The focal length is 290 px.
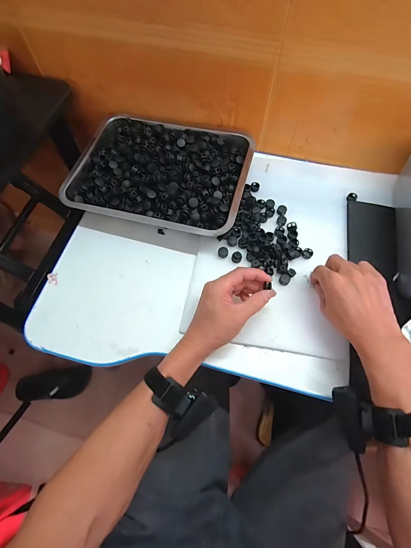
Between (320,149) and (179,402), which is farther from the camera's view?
(320,149)

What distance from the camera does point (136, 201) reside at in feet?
1.630

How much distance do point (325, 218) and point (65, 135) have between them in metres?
0.549

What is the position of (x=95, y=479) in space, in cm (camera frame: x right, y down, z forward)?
(-11.7, 21.8, 30.3)

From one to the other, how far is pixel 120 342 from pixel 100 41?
1.700 ft

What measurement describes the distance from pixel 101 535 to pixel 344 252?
1.643ft

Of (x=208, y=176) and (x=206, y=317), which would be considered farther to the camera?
(x=208, y=176)

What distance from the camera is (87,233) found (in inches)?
20.40

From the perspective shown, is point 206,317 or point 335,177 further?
point 335,177

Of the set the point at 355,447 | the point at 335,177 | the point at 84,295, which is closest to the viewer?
the point at 355,447

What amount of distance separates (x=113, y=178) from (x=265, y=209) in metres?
0.282

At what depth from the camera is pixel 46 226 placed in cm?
122.1

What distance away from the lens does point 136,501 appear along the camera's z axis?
0.414 m

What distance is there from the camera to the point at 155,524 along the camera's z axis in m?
0.410

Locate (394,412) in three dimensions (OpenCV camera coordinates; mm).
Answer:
(202, 149, 306)

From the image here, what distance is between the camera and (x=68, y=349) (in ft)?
1.414

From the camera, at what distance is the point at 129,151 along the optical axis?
0.542 m

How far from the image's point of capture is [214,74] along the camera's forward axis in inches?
19.63

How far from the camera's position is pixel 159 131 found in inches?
22.28

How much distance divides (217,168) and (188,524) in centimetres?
57.0

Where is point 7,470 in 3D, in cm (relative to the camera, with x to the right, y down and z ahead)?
(-64.3, 63.8, 92.9)

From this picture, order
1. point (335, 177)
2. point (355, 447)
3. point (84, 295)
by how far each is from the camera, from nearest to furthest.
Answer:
point (355, 447) → point (84, 295) → point (335, 177)
